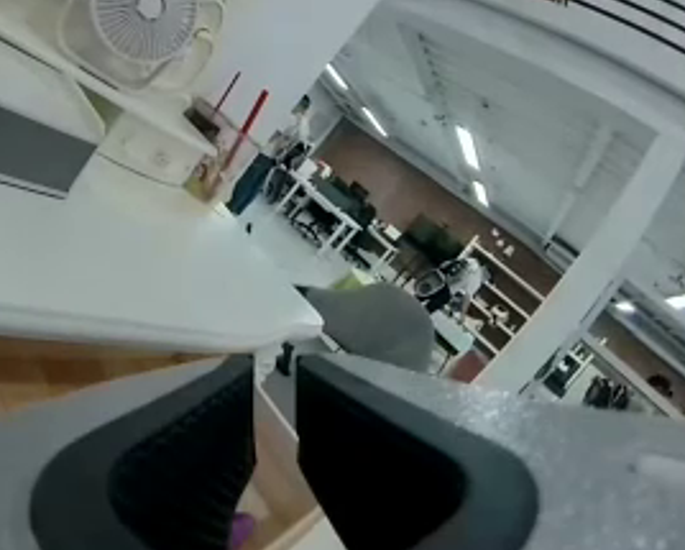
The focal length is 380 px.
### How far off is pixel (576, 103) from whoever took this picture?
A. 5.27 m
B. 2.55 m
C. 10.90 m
B

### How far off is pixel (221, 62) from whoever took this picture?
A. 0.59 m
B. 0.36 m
A

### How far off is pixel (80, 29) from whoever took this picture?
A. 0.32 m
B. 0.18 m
A

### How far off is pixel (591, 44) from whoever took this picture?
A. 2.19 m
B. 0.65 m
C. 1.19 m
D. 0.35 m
A

